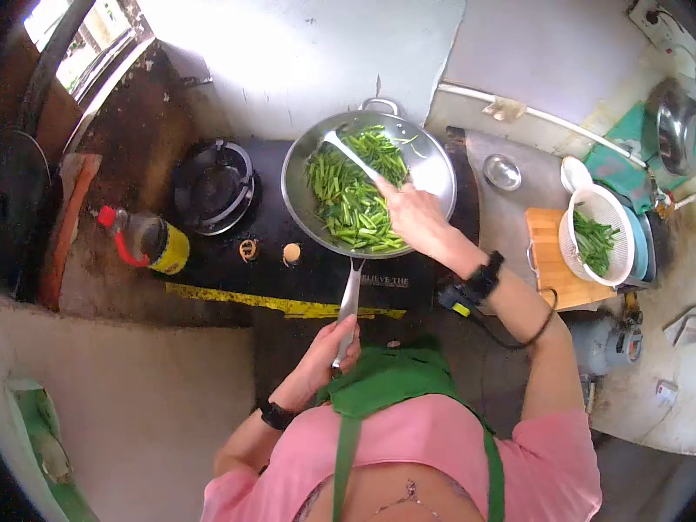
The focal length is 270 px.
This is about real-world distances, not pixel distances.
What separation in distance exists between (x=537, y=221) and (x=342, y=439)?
2.252 ft

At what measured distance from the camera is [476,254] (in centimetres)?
31.2

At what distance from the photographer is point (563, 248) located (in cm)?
51.0

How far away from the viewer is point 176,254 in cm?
50.3

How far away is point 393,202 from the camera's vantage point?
0.361 m

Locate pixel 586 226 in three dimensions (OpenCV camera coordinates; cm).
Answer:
(59.7, -8.6, 46.5)

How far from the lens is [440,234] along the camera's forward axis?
0.329 m

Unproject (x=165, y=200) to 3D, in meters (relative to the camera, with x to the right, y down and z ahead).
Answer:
(-0.499, -0.163, 0.590)

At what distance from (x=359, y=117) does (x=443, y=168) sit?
22.9cm

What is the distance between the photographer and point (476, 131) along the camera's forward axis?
25.46 inches

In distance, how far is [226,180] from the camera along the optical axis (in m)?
0.592

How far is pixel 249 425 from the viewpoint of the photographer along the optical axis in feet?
1.069

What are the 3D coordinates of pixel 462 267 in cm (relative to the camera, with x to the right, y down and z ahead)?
(14.4, 0.9, 31.6)

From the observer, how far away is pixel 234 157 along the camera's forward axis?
0.609m

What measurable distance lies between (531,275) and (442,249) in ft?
1.365
